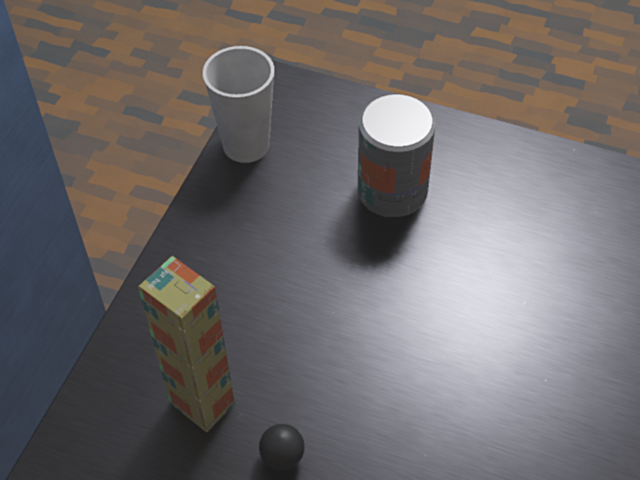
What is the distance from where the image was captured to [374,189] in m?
1.058

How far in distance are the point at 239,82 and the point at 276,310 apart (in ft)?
0.832

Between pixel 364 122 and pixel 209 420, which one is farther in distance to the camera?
pixel 364 122

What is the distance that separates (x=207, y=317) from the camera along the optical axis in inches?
32.56

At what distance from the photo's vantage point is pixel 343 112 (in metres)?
1.177

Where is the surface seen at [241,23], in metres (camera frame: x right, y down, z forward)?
(-0.192, -0.528, 2.583)

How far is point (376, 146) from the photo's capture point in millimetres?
1006

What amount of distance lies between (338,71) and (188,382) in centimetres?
168.3

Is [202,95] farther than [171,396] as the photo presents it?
Yes

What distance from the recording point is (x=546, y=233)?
3.523ft

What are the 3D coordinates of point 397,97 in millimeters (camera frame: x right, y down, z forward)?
(76, -140, 1038)

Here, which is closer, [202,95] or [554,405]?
[554,405]

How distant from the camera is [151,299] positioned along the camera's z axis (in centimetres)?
81.0

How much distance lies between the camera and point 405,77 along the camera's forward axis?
2466 millimetres

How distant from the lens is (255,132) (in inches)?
43.10

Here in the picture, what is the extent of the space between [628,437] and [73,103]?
178.1cm

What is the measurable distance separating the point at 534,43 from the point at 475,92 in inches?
8.75
